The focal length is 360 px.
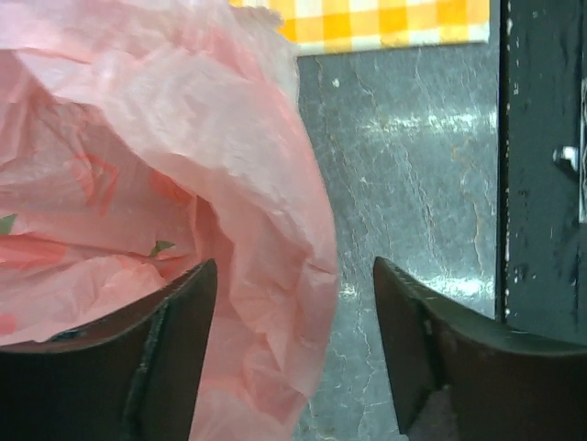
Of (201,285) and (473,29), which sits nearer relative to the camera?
(201,285)

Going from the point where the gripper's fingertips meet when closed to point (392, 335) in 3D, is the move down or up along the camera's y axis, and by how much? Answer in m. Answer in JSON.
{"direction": "down", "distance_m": 0.019}

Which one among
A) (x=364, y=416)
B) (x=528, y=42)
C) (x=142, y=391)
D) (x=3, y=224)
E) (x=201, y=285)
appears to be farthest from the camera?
(x=364, y=416)

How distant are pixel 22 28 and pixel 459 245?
1.130ft

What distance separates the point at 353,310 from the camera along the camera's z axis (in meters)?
0.361

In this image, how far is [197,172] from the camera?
0.432 feet

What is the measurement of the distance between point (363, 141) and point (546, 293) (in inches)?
8.74

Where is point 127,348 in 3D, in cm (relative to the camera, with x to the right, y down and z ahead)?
(-3.4, 2.5, 7.1)

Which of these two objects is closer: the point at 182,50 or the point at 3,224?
the point at 182,50

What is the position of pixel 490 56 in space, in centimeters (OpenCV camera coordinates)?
(17.7, -15.2, 32.9)

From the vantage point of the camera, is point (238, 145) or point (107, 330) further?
point (238, 145)

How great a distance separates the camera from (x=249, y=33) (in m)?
0.147

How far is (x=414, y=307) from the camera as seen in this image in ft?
0.310

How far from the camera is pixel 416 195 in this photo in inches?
13.61

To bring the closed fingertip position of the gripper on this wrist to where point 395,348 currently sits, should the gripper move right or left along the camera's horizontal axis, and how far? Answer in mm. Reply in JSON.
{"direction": "right", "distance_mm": 33}

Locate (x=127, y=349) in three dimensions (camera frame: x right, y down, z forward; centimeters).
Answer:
(-3.4, 2.6, 7.2)

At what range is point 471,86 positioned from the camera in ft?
1.091

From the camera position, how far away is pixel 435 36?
32.9 cm

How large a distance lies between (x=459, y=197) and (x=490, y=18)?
165 mm

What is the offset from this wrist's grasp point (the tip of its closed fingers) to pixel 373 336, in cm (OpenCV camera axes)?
(7.7, 9.7, 21.1)

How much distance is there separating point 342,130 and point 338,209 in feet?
0.251

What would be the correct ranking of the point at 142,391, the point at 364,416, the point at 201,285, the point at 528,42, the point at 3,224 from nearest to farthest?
1. the point at 142,391
2. the point at 201,285
3. the point at 3,224
4. the point at 528,42
5. the point at 364,416

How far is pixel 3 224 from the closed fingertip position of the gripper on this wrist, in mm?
185

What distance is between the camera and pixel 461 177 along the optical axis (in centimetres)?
33.9

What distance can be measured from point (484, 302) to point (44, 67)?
0.369 metres

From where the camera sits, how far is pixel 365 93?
13.66 inches
